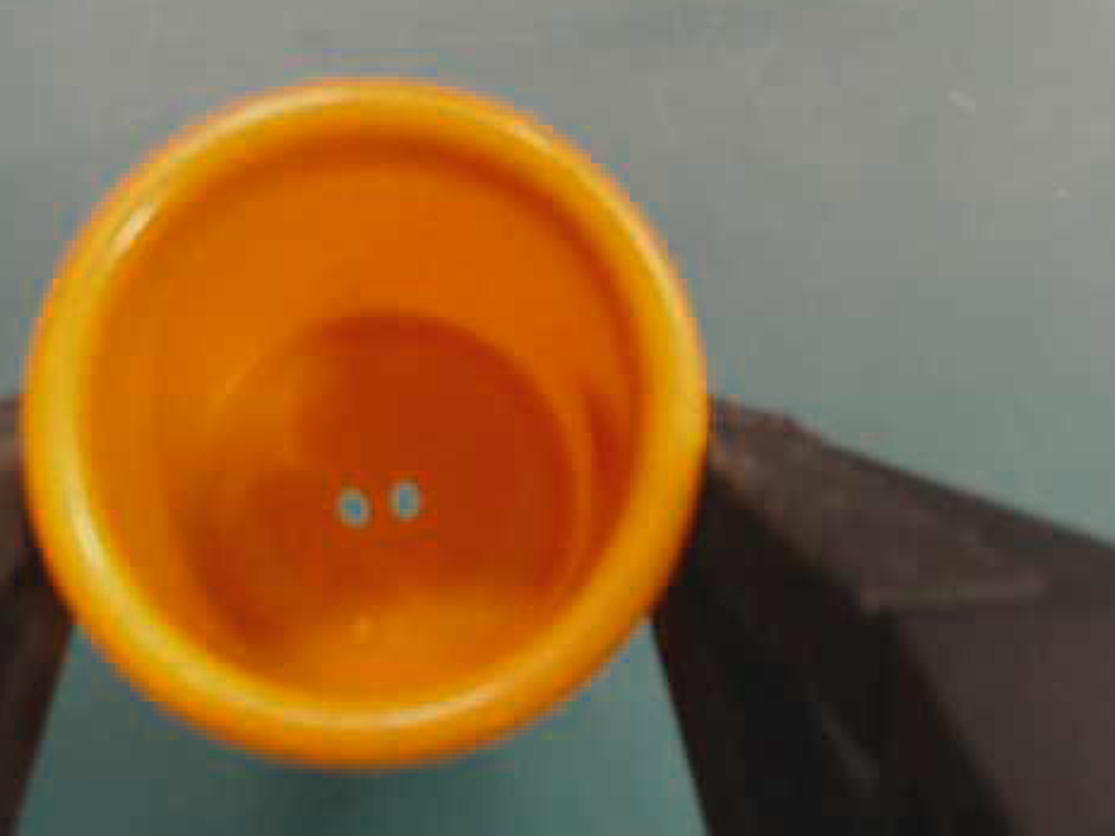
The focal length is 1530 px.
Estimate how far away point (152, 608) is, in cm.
11.5
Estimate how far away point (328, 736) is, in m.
0.11
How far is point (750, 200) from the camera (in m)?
0.23
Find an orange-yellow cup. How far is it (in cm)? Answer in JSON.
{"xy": [368, 392], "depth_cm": 15.8}
